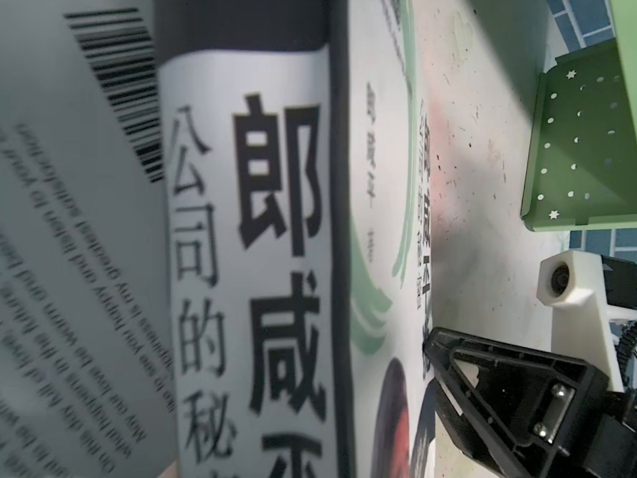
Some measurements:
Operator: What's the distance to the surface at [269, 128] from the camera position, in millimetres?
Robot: Close to 64 mm.
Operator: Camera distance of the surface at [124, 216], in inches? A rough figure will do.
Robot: Maybe 4 in.
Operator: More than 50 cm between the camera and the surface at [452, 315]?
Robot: No
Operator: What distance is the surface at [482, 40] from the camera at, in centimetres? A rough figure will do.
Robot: It's about 34 cm away.
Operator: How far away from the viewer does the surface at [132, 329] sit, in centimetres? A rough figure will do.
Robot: The camera is 10 cm from the surface at [132, 329].
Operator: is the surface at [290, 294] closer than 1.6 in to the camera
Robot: No
